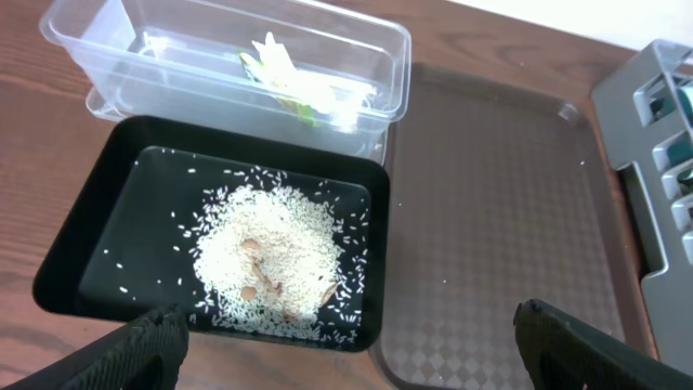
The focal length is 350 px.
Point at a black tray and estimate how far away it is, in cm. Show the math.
Position in the image: (119, 231)
Opposite edges: (72, 211), (384, 252)
Apparent size = √((384 − 72)² + (252 − 211)²) = 315 px
Actual size ≈ 27.1 cm
Distance = focal length × actual size / apparent size = 350 × 27.1 / 315 = 30.1 cm
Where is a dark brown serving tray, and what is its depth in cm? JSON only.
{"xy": [504, 226], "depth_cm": 40.8}
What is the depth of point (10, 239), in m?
0.306
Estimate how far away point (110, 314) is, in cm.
29.3
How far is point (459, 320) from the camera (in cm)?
34.9
